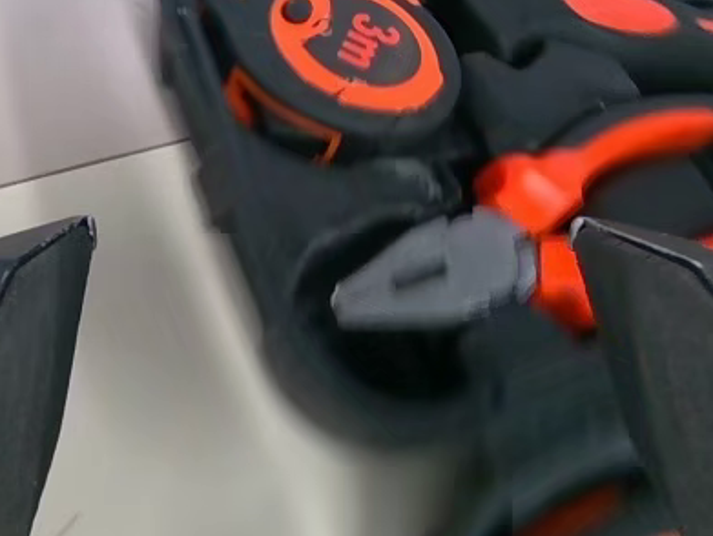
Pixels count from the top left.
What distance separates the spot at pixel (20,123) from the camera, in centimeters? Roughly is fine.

16

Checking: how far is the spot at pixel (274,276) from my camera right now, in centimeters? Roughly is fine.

14

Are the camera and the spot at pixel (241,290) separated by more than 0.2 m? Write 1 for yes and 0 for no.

0

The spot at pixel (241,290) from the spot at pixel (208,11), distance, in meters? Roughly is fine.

0.07

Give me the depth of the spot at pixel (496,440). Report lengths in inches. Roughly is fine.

6

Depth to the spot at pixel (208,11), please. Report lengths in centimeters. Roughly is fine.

17

